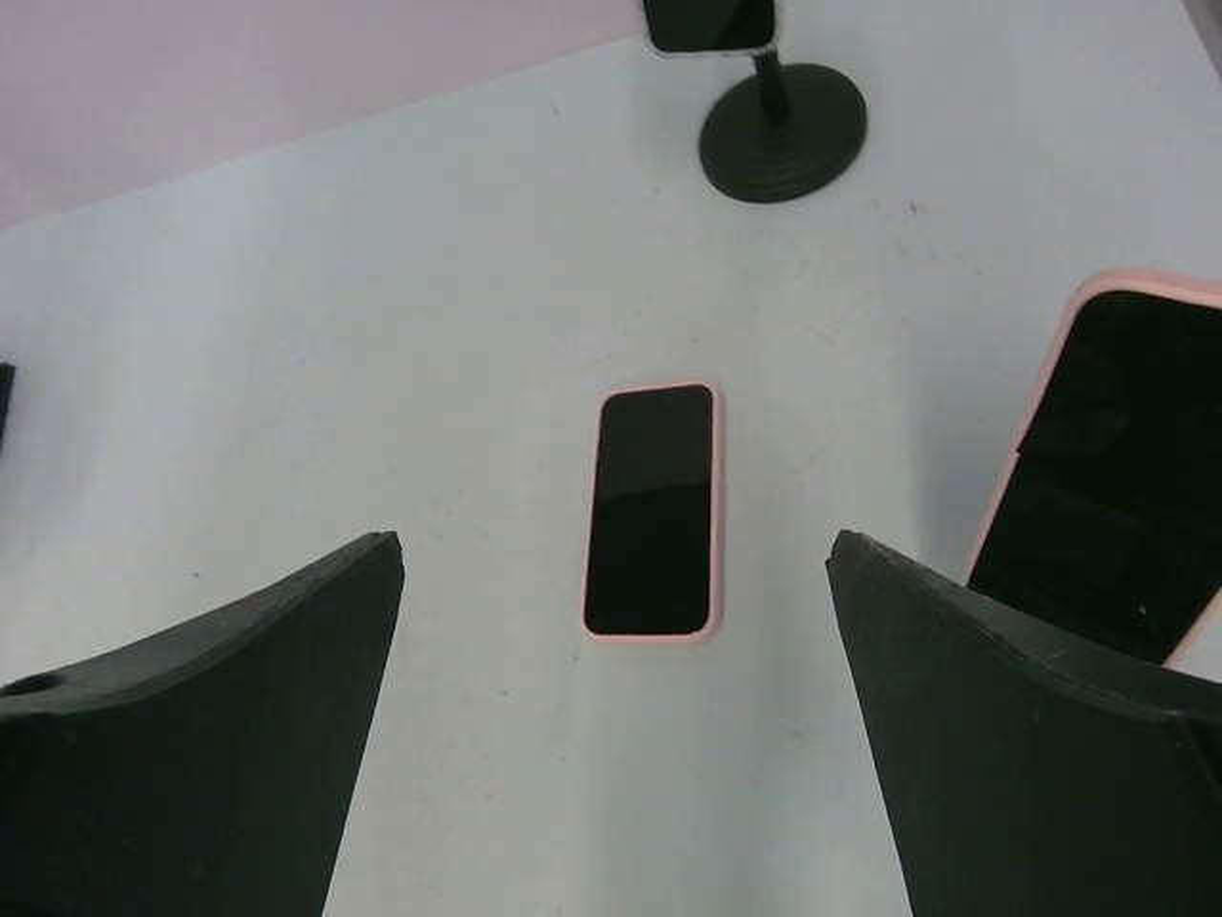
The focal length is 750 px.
the phone seen at column 655, row 514 span across (centimetres):
7.3
true length of the phone seen at column 655, row 514 (centimetres):
14.6
the pink case seen at column 707, row 631 depth (from camera) (centimetres):
38.0
closest between the phone seen at column 655, row 514 and the stand:
phone
